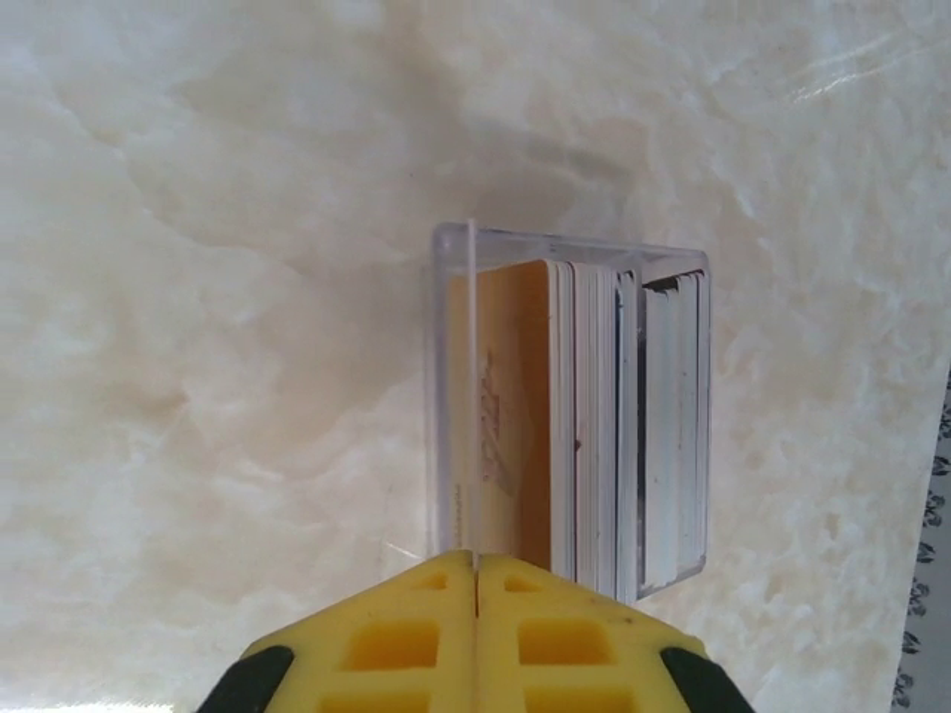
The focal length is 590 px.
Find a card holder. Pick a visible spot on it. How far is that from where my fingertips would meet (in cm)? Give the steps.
Where the fingertips would meet: at (479, 583), depth ≈ 9.3 cm
Card holder: at (569, 345), depth ≈ 14.3 cm
Forward = object depth − fingertip depth = 14.3 − 9.3 = 5.0 cm
Right of the fingertips ≈ 2.2 cm
Down from the fingertips ≈ -4.0 cm
Distance = √(forward² + right² + down²) = √(5.0² + 2.2² + (-4.0)²) = 6.8 cm
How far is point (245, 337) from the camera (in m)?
0.169
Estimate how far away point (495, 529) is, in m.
0.155
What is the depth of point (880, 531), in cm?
30.7
